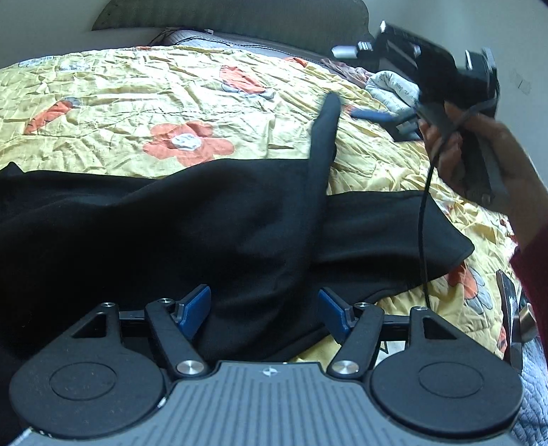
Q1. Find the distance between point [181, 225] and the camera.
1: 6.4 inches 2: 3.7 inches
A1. 1

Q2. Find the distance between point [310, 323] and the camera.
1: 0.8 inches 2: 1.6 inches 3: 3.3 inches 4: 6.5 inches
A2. 4

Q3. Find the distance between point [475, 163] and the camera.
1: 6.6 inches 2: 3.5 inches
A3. 1

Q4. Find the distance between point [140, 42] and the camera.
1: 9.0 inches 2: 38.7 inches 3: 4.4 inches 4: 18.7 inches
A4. 2

